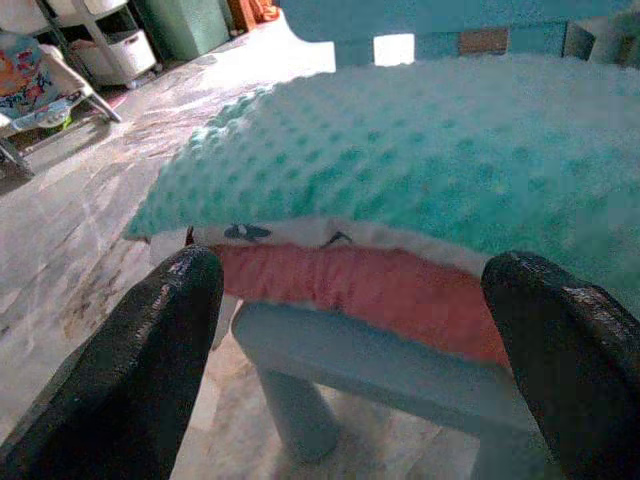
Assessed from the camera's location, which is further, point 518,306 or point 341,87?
point 341,87

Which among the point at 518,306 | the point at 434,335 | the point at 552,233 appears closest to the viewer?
the point at 518,306

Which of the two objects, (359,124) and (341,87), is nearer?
(359,124)

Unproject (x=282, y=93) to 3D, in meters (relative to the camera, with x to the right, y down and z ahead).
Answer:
(-0.035, -0.137, 0.386)

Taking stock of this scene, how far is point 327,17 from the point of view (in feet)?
1.498

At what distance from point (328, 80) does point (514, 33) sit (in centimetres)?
18.7

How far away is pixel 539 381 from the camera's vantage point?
82mm

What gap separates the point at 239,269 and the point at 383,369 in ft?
0.487

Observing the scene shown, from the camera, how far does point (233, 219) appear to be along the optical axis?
309 millimetres

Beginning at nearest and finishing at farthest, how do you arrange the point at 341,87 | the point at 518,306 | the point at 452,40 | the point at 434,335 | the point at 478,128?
the point at 518,306 < the point at 478,128 < the point at 434,335 < the point at 341,87 < the point at 452,40

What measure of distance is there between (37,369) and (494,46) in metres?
1.022

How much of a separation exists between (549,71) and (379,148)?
0.160 m

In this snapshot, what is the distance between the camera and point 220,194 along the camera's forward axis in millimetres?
314

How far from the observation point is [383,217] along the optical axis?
0.809ft

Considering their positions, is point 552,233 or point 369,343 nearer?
point 552,233

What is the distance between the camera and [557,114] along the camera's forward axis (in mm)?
242

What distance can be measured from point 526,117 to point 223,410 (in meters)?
0.661

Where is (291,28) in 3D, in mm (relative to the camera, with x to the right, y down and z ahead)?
(-34, -249, 481)

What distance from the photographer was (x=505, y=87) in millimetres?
285

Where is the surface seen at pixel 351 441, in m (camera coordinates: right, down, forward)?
(0.049, 0.311, 0.618)

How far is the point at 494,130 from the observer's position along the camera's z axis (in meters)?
0.236

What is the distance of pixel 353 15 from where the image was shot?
0.443m
